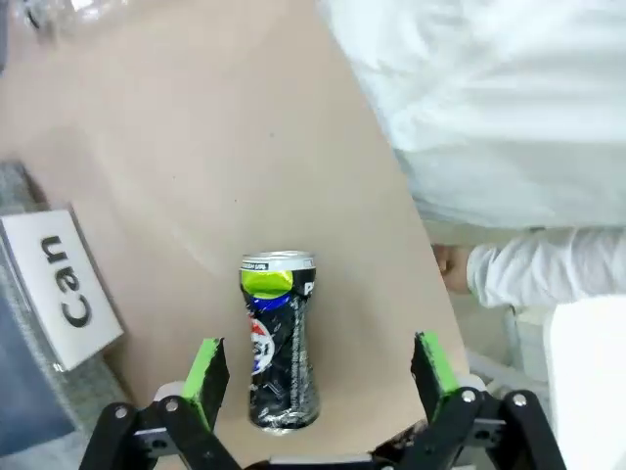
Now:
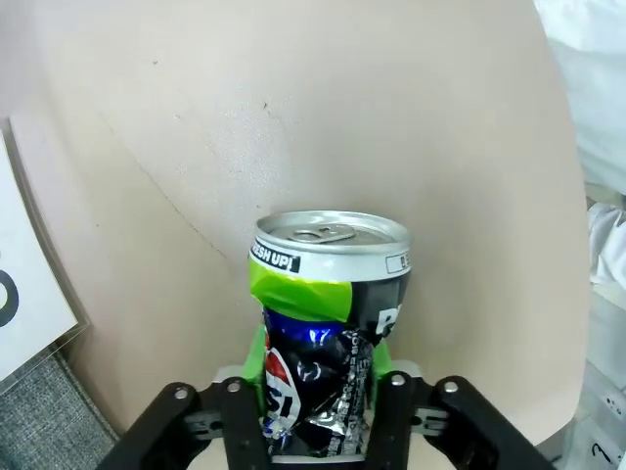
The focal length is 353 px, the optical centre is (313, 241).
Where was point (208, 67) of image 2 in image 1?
[205, 181]
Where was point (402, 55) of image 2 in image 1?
[304, 169]
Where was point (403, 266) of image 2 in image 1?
[312, 265]
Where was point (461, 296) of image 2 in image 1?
[353, 294]
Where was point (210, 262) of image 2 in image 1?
[212, 288]
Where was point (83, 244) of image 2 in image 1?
[130, 283]
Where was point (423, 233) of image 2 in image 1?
[325, 261]
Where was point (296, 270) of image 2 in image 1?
[267, 269]
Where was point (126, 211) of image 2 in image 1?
[160, 261]
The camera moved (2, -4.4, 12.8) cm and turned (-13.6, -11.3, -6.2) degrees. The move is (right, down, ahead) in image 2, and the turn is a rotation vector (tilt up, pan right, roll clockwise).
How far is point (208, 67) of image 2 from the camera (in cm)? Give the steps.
Same point in image 1: (205, 181)
Lens distortion: too large to triangulate
Depth: about 12.9 cm
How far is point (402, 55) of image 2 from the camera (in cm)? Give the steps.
Same point in image 1: (304, 169)
Lens distortion: too large to triangulate
Depth: about 13.0 cm
